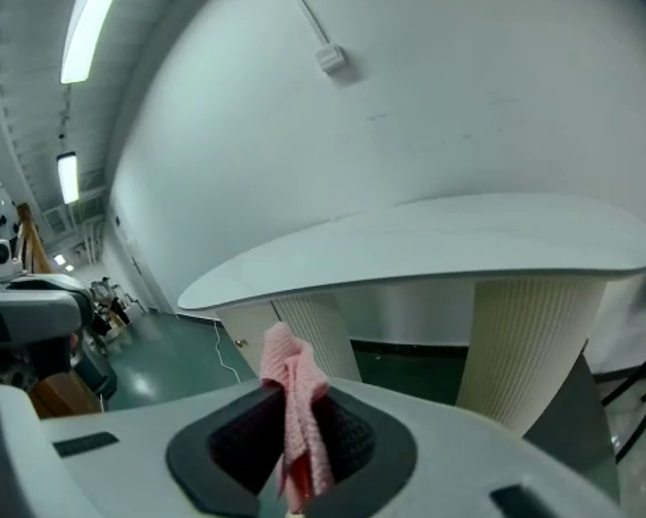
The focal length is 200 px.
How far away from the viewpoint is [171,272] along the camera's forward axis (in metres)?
1.92

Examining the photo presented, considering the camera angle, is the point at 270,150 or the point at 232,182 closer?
the point at 270,150

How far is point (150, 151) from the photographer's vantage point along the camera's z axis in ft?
4.02

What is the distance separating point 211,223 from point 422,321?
140.1cm

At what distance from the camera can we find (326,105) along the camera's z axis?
67.3cm

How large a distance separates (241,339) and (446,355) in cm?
96.1

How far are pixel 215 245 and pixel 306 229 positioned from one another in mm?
852

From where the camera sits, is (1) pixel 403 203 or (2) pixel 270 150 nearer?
(1) pixel 403 203

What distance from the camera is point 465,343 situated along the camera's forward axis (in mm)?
812

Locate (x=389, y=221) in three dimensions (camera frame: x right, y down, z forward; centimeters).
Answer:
(18.6, -10.3, 54.8)

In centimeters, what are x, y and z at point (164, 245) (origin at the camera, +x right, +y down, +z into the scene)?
(-166.9, -17.2, 173.1)

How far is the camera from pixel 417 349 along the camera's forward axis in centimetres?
93.1

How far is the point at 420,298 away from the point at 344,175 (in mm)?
605

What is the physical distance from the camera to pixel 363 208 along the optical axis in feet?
2.61

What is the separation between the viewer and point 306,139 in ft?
2.51

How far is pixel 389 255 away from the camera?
341 millimetres

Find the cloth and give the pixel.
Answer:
(297, 424)

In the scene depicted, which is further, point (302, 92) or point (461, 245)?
point (302, 92)
